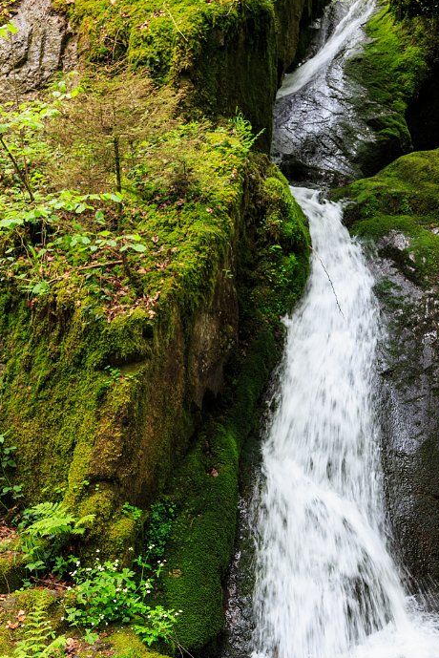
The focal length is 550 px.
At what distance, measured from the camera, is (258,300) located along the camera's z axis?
617cm

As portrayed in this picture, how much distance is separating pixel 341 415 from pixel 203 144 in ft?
10.4

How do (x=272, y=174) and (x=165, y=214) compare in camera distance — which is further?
(x=272, y=174)

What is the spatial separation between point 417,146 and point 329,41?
3.55m

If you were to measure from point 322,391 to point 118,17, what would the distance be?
4784mm

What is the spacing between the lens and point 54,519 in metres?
3.46

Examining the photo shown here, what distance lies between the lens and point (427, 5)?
966 centimetres

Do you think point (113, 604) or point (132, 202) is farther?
point (132, 202)

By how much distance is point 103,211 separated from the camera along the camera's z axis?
4.74 metres

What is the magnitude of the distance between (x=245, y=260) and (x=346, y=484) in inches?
104

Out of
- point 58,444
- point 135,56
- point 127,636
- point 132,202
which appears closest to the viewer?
point 127,636

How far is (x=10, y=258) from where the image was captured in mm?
4597

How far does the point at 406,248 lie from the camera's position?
6.85m

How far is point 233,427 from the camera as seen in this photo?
205 inches

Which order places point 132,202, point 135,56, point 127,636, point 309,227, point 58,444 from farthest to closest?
point 309,227 > point 135,56 > point 132,202 > point 58,444 > point 127,636

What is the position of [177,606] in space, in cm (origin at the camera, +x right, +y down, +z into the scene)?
(-29, 191, 374)

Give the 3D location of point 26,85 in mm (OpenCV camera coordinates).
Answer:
(-2243, -2834, 6783)

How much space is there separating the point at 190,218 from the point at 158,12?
291 cm

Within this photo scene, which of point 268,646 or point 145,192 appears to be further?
point 145,192

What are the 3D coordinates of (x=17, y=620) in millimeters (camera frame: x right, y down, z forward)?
(-1121, 1624, 3092)

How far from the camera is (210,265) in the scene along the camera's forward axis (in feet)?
15.7

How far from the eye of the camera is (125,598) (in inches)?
135

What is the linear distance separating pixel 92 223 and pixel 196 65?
100 inches
